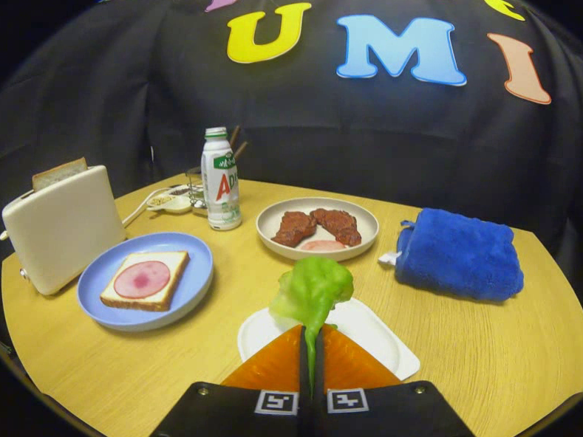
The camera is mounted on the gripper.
Which of these two is further from the camera: point (241, 379), point (367, 123)? Answer in a sentence. Point (367, 123) is the more distant one.
Which of these two is further from the camera: point (398, 198), point (314, 344)? Answer in a sentence. Point (398, 198) is the more distant one.
Which of these two is further from the camera: point (162, 369), point (241, 133)? Answer in a sentence. Point (241, 133) is the more distant one.
How far apart, point to point, are point (241, 379) and point (162, 369), in centimetres? Roughly is fine. Tell me briefly. Roughly 16 centimeters.
Find the depth of point (279, 215). (in centimetres) Roughly is fine. Answer in a sentence. It's 47 centimeters away.
